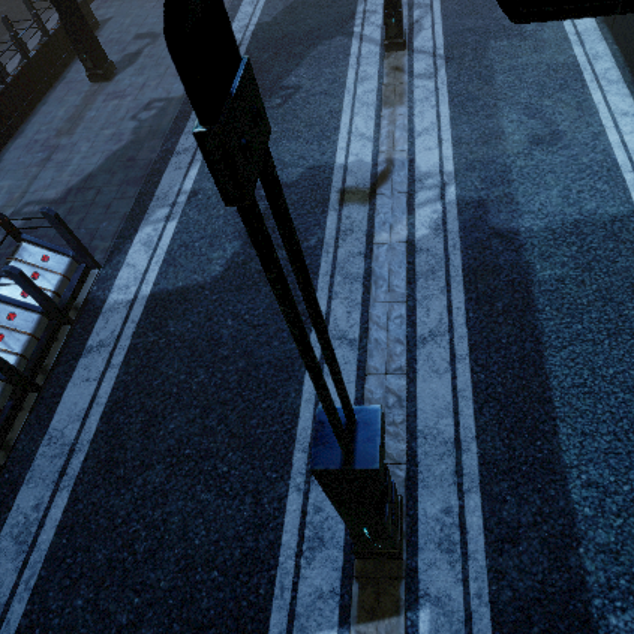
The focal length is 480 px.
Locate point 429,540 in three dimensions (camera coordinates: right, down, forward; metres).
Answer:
(1.23, 2.44, 4.94)

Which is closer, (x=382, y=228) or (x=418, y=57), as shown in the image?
(x=382, y=228)

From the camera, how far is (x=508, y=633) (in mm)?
4230

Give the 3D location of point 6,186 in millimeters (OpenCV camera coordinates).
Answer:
(-6421, -2671, 11197)

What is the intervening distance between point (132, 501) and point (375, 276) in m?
4.51

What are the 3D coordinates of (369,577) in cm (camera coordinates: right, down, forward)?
(56, 277, 485)

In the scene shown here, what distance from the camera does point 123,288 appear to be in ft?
27.8

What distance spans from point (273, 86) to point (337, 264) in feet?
20.3

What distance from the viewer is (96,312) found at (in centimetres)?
823

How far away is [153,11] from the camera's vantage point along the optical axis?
16097 mm

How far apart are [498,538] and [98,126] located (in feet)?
39.7

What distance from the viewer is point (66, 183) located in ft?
35.6

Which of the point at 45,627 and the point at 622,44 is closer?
the point at 45,627

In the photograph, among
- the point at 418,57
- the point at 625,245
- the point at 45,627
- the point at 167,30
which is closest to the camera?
the point at 167,30

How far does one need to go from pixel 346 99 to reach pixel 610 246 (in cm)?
658

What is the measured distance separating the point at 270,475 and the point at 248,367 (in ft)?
5.49

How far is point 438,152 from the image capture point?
9.11m

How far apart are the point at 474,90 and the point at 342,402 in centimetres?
945

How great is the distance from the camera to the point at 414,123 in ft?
32.5

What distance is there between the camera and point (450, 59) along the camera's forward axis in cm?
1115

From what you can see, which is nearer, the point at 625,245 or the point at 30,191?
the point at 625,245

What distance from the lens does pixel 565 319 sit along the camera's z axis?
20.5 feet

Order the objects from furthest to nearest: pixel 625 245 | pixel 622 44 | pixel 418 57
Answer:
1. pixel 418 57
2. pixel 622 44
3. pixel 625 245
